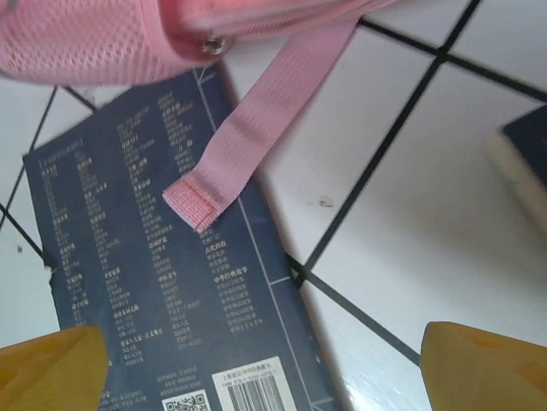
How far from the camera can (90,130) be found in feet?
0.700

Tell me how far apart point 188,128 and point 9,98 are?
171mm

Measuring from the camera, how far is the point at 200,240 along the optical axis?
18.3 centimetres

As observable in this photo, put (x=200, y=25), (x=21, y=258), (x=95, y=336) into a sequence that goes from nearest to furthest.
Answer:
(x=95, y=336) < (x=200, y=25) < (x=21, y=258)

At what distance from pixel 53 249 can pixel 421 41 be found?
8.16 inches

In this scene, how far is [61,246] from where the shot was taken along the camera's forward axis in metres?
0.214

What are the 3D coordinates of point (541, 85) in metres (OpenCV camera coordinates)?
(0.089, -0.040, 0.136)

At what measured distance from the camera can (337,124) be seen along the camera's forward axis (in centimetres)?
16.7

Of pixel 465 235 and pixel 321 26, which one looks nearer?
pixel 465 235

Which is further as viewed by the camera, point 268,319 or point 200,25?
point 268,319

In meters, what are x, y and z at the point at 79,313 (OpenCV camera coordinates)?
(-0.101, 0.057, 0.206)

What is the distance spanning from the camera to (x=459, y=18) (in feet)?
0.485

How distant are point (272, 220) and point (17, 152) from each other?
20.1 centimetres

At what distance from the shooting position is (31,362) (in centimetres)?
7.1

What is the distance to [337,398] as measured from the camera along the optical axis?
161 millimetres

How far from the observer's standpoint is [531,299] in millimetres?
137

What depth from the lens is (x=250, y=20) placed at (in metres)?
0.139

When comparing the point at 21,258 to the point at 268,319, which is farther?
the point at 21,258

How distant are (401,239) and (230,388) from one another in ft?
0.315

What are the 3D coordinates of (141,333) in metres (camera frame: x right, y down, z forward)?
(-0.063, 0.061, 0.191)

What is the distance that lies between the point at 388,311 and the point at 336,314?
2.1cm

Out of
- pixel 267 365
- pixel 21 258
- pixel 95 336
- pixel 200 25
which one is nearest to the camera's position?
pixel 95 336

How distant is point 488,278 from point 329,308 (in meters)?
0.059
